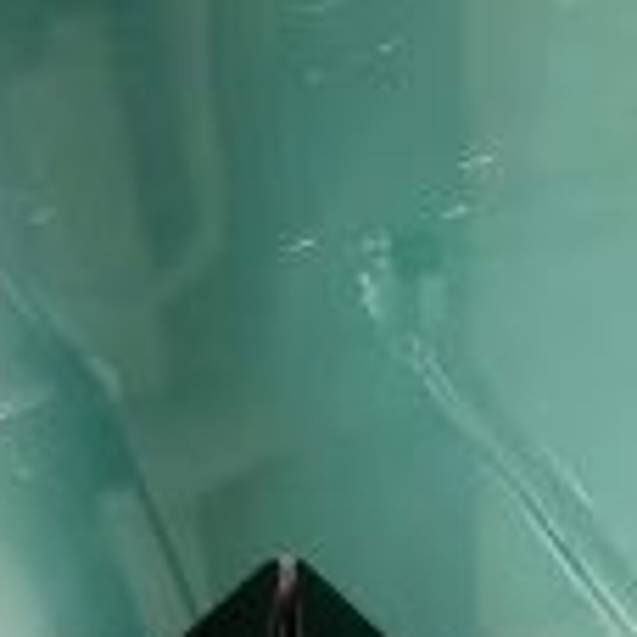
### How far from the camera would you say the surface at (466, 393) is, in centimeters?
31.5 centimeters

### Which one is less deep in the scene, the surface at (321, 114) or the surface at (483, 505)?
the surface at (321, 114)

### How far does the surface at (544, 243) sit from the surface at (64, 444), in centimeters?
11.5 centimeters

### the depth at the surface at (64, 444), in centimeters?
28.7 centimeters

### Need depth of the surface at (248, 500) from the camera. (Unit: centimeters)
31.1 centimeters

